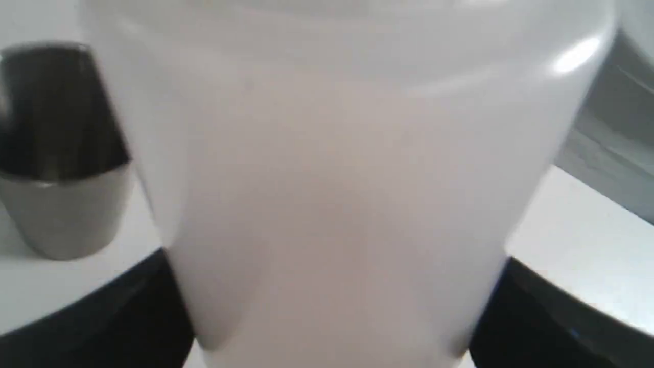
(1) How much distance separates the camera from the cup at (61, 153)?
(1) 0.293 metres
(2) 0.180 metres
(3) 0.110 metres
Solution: (1) 0.293 metres
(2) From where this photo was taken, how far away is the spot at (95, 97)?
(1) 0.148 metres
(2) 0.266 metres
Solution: (2) 0.266 metres
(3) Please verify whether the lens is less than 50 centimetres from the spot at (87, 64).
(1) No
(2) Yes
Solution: (2) Yes
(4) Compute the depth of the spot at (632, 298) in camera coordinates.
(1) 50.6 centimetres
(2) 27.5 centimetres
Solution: (1) 50.6 centimetres
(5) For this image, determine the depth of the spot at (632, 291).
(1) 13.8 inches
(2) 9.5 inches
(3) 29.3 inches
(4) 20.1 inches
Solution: (4) 20.1 inches
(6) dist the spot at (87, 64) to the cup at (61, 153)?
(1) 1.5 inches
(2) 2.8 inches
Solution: (2) 2.8 inches
